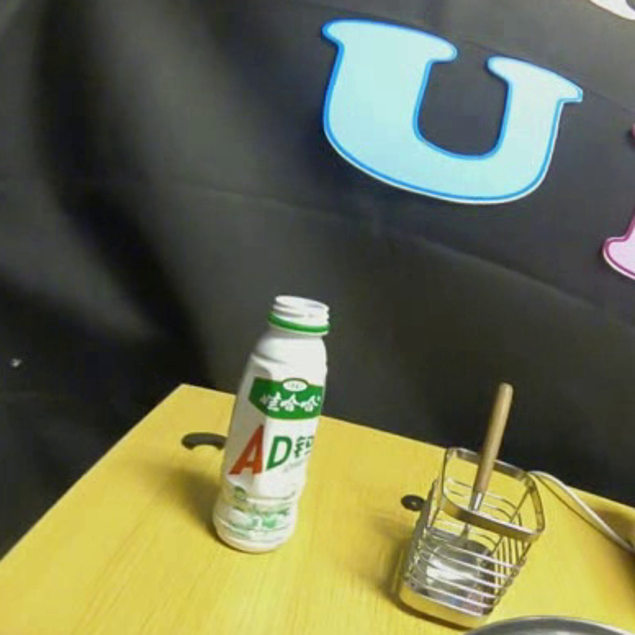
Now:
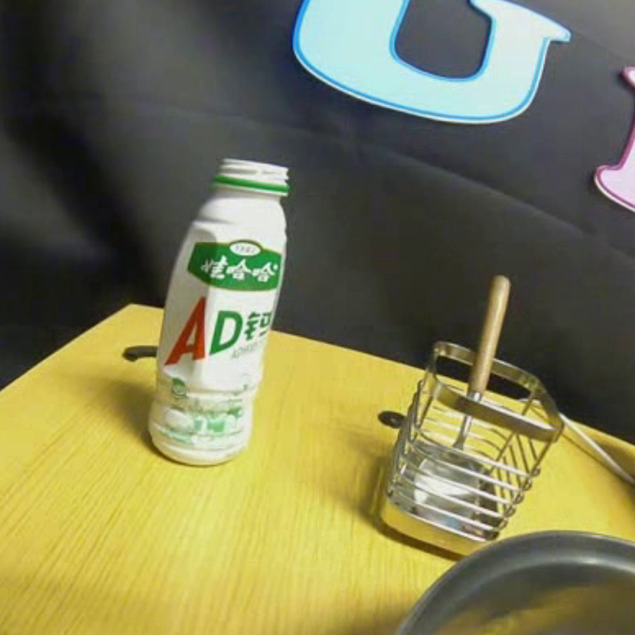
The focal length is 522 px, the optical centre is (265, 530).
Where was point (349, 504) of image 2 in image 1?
[374, 584]
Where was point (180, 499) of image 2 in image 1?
[242, 581]
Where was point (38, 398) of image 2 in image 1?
[114, 486]
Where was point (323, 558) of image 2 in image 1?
[353, 629]
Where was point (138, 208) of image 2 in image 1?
[187, 291]
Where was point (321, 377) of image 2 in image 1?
[354, 462]
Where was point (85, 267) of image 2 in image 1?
[140, 345]
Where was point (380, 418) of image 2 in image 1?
[403, 501]
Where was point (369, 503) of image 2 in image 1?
[390, 583]
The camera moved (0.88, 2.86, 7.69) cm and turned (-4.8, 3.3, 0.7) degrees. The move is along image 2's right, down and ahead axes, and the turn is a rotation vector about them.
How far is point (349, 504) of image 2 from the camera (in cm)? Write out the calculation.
Same point in image 1: (374, 584)
Lens distortion: too large to triangulate
Depth ≈ 30.9 cm
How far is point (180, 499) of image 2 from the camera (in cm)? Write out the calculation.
Same point in image 1: (242, 581)
Lens distortion: too large to triangulate
Depth ≈ 27.7 cm
